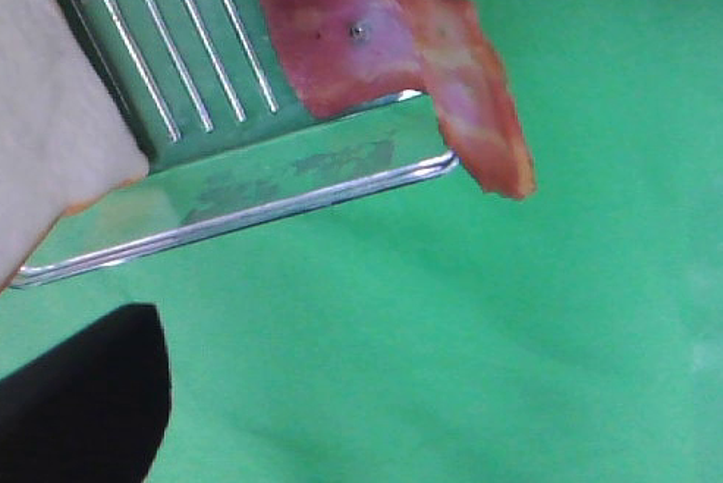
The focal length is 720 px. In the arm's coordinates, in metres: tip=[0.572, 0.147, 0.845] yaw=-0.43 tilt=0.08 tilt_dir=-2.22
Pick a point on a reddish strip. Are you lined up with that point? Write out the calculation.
Reddish strip: at (357, 38)
Going straight down, the gripper lands at: (457, 173)
Error right in the image ≈ -0.030 m
Error up in the image ≈ 0.020 m
Image right, in the arm's axes = (cos(yaw), sin(yaw)) = (cos(-0.43), sin(-0.43)) = (0.909, -0.417)
Image up, in the arm's axes = (-sin(yaw), cos(yaw)) = (0.417, 0.909)
Move = error right * image right + error up * image up = -0.030 * (0.909, -0.417) + 0.020 * (0.417, 0.909) = (-0.019, 0.031) m
Goal = tip + move = (0.572, 0.147) + (-0.019, 0.031) = (0.553, 0.178) m
Distance to move = sqrt((-0.019)^2 + 0.031^2) = 0.036 m
Lined up (within 0.02 m)? 0.036 >= 0.02, so no
